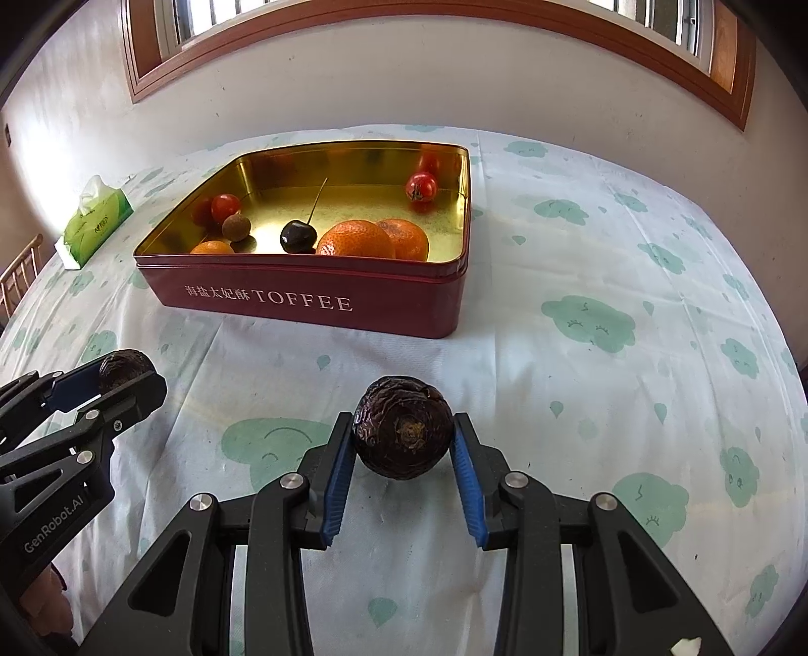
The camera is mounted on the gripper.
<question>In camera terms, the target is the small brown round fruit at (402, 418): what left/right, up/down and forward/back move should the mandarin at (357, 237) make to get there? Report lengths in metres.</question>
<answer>right 0.022; down 0.076; back 0.039</answer>
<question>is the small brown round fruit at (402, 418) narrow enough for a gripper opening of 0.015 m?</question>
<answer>no</answer>
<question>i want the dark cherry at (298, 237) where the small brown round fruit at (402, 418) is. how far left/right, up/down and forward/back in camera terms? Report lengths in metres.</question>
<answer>right 0.073; down 0.099; back 0.097</answer>
